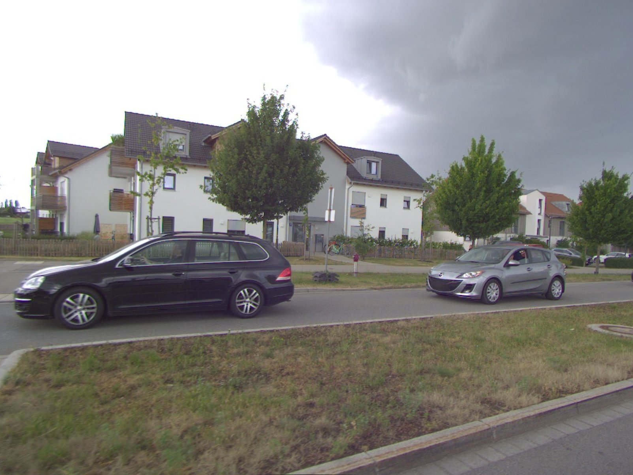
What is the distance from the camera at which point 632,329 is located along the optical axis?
6676mm

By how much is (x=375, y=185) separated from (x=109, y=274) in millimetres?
30814

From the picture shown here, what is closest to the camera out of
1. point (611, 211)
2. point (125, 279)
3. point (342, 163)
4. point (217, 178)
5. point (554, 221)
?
point (125, 279)

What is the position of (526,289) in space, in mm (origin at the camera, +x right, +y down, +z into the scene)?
(5587, 1328, 10429)

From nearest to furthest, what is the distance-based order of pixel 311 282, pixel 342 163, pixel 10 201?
pixel 311 282 < pixel 10 201 < pixel 342 163

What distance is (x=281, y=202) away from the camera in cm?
1462

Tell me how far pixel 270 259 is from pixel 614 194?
93.2ft

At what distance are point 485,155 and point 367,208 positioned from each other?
15.3 metres

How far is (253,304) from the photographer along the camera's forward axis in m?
7.05

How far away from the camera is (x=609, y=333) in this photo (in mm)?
6384

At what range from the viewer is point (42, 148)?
39750mm

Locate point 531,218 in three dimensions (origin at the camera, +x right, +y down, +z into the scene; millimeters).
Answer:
(31757, -2700, 57874)

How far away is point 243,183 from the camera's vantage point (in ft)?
45.2

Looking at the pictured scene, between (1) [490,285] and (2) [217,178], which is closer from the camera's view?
(1) [490,285]

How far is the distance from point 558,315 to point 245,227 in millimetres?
24256

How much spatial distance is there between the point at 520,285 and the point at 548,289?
134 cm

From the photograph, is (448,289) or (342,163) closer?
(448,289)

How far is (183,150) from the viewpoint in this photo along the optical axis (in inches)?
1070

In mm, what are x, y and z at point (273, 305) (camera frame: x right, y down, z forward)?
(-859, 1286, 7681)

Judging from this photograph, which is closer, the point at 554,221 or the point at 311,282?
the point at 311,282

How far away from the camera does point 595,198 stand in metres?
25.5

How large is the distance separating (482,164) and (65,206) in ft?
111

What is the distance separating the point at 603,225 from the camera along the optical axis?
25.2m
